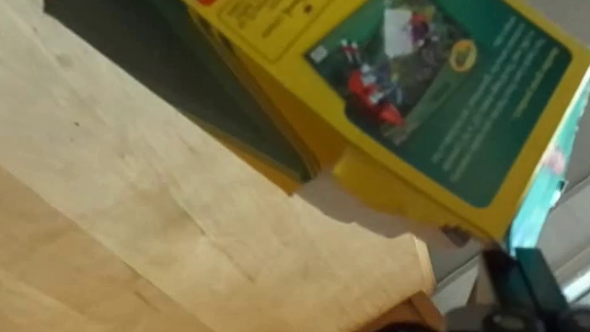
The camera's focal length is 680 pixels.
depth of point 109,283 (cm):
42
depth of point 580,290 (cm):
75
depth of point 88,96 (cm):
32
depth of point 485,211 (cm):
14
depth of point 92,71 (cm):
31
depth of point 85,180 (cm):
35
